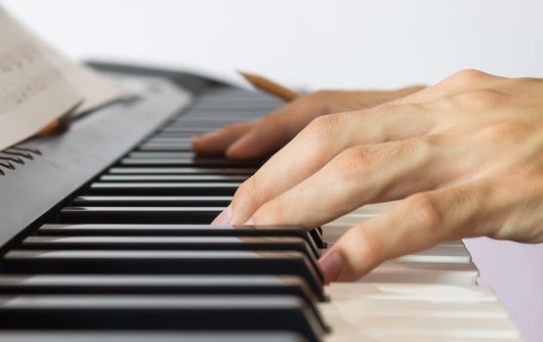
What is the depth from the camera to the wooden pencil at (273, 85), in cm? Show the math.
Edge pixels: (238, 71), (297, 98)
Real size across the line of sight: about 3.3 cm
Apparent size = sqrt((297 - 238)^2 + (98 - 71)^2) = 65 px
Focal length: about 1210 px
Depth = focal length * real size / apparent size = 1210 * 3.3 / 65 = 61.4 cm
